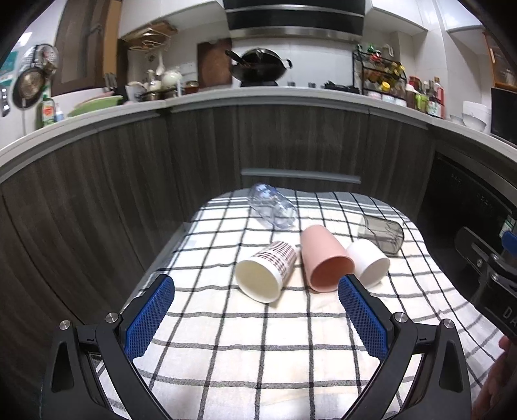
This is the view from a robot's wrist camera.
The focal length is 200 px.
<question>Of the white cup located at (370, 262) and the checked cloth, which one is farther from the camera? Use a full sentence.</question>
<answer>Seen from the camera, of the checked cloth and the white cup located at (370, 262) the further one is the white cup.</answer>
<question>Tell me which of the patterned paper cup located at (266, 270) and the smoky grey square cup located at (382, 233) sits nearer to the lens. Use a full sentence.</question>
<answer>Looking at the patterned paper cup located at (266, 270) and the smoky grey square cup located at (382, 233), what sits nearer the lens is the patterned paper cup.</answer>
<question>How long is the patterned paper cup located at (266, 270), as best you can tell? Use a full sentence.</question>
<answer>At full length, the patterned paper cup located at (266, 270) measures close to 9.6 cm.</answer>
